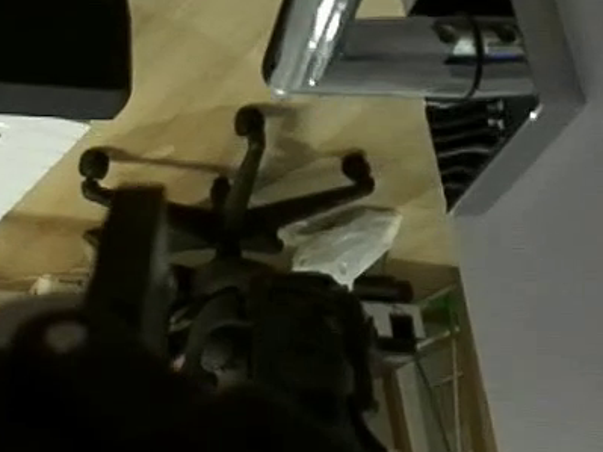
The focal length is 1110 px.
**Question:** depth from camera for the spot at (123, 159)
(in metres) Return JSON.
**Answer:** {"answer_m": 2.43}

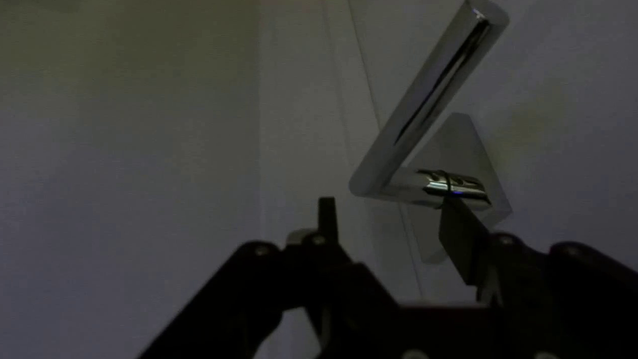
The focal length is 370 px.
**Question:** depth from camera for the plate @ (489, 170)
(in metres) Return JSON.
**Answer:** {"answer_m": 0.20}

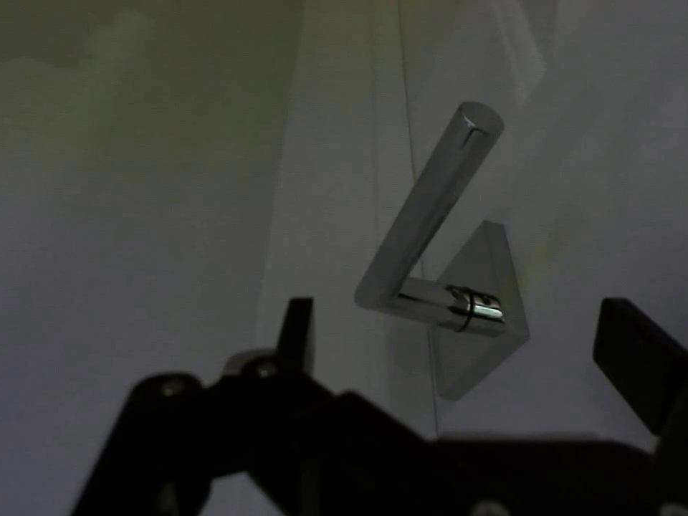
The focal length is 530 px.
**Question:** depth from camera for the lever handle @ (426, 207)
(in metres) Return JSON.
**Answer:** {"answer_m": 0.21}

